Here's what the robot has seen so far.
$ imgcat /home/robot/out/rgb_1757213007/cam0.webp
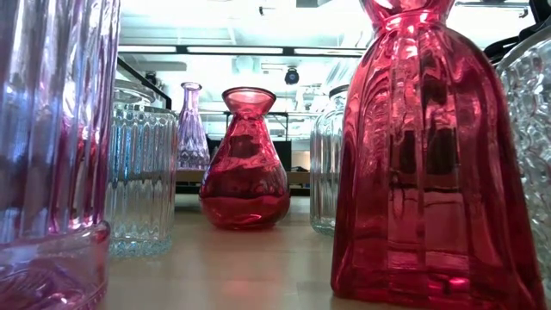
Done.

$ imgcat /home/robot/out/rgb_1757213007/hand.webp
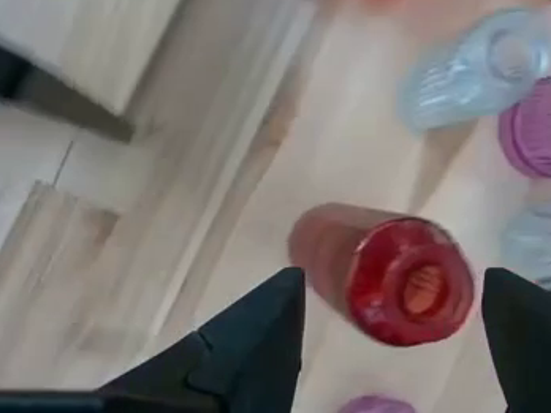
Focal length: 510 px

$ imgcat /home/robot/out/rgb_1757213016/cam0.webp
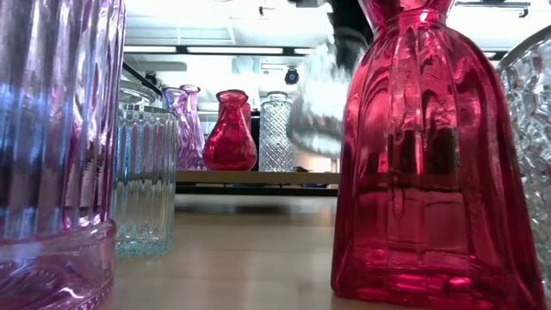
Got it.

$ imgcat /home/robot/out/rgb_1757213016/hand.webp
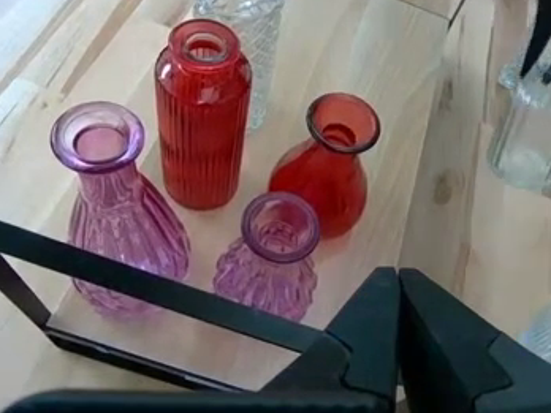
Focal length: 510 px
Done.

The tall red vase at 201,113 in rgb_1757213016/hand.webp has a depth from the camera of 11 in.
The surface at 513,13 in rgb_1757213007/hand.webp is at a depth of 9 in.
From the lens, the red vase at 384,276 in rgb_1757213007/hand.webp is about 7 in away.
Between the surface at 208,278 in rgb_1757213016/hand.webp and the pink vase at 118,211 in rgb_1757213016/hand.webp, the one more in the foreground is the pink vase at 118,211 in rgb_1757213016/hand.webp.
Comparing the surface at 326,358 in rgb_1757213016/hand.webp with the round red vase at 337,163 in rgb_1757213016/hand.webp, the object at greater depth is the round red vase at 337,163 in rgb_1757213016/hand.webp.
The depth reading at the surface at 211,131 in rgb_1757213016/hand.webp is 12 in.
